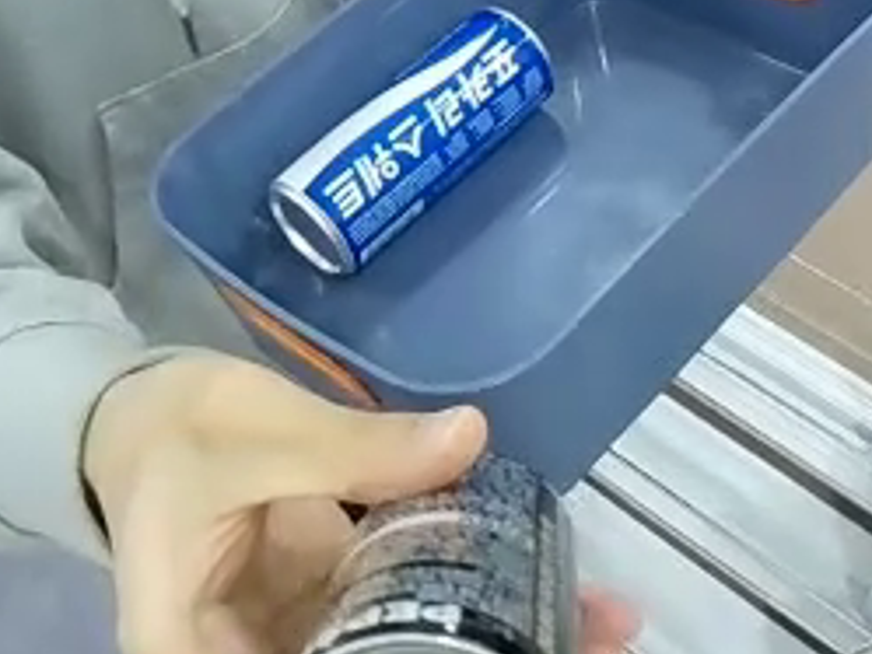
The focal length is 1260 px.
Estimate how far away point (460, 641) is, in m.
0.190
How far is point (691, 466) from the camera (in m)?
0.698
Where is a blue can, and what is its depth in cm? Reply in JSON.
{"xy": [446, 113], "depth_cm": 53.2}
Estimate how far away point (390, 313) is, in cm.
54.1
